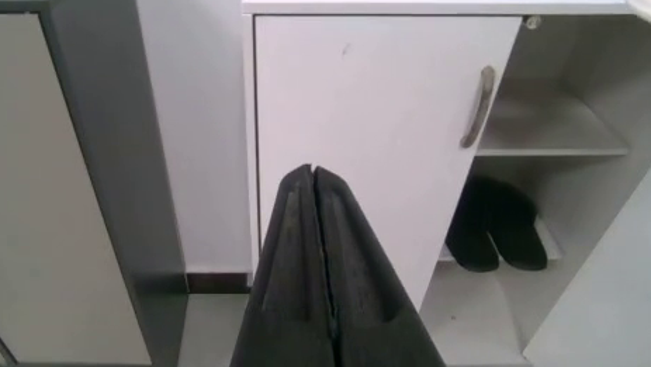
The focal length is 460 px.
The camera is separated from the surface at (397, 252) by 0.729 m.
Of the surface at (256, 205) and the surface at (345, 42), the one nearer the lens is the surface at (345, 42).
The camera sees the surface at (336, 83) at a depth of 0.536 m.
In camera coordinates, the surface at (595, 51) has a depth of 0.757 m.
